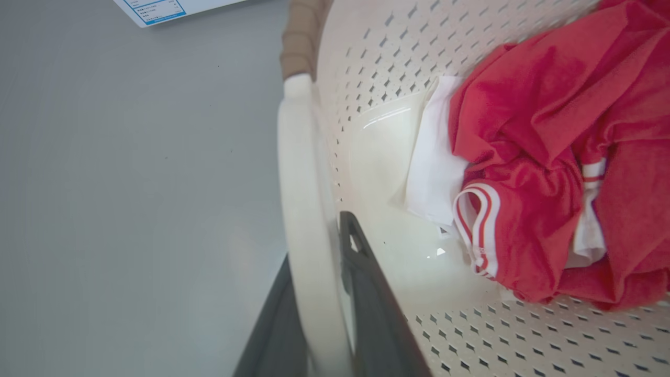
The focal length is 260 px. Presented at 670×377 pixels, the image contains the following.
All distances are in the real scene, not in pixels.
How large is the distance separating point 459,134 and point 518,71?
0.055 m

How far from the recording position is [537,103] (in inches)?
6.90

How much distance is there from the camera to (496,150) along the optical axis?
7.45 inches

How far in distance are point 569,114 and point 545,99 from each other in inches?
0.72

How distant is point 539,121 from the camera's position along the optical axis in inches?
6.92

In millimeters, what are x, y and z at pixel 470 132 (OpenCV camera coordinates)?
(101, -50, 189)

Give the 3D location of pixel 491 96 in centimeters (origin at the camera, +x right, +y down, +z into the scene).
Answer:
(11.4, -7.5, 18.2)

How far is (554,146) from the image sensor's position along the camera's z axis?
0.551ft

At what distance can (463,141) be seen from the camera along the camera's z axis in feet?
0.634

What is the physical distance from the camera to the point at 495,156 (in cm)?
18.4

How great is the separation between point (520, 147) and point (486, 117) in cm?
3.5

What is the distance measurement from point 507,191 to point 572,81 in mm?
82

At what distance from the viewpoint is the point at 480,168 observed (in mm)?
194

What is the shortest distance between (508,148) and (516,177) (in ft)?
0.079

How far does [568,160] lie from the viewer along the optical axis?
0.557 feet

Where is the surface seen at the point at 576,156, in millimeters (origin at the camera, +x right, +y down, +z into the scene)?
(174, -31, 177)

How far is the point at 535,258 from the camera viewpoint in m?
0.170
